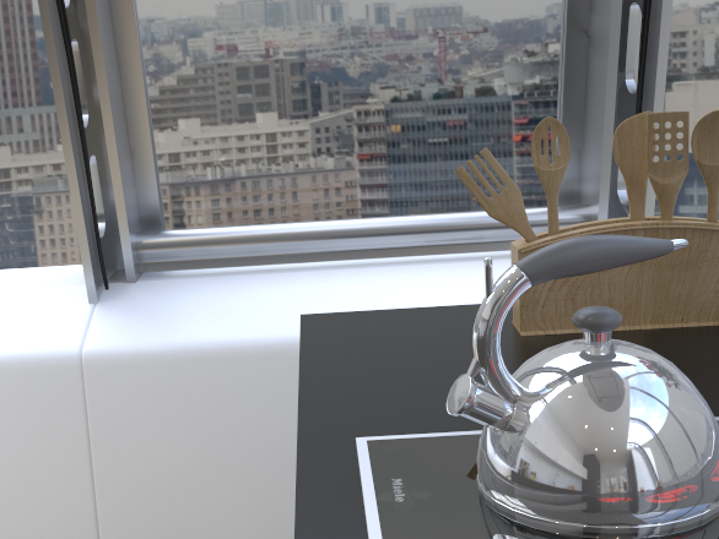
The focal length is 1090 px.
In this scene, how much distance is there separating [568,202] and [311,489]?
6.64 feet

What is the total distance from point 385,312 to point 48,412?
1.11 metres

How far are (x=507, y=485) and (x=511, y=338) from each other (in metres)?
0.60

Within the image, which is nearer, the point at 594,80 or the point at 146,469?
the point at 146,469

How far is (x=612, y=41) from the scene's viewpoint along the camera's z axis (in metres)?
2.53

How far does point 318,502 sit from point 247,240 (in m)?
1.83

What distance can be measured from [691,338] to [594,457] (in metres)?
0.64

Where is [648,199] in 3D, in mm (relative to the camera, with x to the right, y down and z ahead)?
(681, -167, 2615)

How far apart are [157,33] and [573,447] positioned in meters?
2.02

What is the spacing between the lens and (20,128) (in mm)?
2757

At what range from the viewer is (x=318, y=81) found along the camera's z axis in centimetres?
275

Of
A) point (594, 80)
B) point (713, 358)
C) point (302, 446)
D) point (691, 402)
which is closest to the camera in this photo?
point (691, 402)

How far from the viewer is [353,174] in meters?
2.87

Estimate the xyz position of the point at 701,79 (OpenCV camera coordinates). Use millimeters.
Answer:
(865, -485, 2809)

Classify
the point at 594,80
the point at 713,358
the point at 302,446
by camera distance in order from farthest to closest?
1. the point at 594,80
2. the point at 713,358
3. the point at 302,446

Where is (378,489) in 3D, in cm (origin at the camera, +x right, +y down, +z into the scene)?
(2, 20, 101)

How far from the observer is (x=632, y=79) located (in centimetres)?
272

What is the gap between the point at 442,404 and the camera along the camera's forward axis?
4.12 ft

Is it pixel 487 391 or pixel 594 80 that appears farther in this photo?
pixel 594 80

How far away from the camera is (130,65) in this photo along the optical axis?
8.77 ft

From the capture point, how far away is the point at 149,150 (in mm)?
2779

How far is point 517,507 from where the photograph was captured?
0.94 metres
